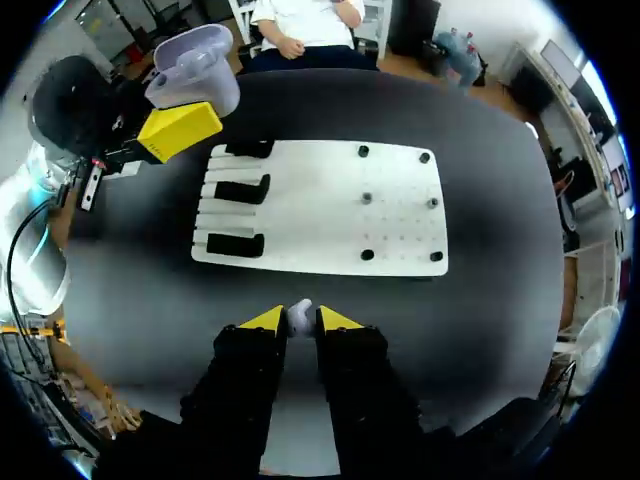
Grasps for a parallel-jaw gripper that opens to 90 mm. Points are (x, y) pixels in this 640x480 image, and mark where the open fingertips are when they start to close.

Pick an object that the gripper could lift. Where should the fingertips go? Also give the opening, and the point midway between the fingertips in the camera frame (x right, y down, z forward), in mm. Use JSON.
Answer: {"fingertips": [[239, 268], [242, 227]], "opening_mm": 43, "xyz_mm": [-71, 15, 215]}

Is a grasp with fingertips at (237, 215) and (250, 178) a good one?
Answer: Yes

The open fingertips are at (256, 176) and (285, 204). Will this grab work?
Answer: Yes

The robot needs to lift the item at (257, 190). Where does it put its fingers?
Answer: [[244, 212], [249, 178]]

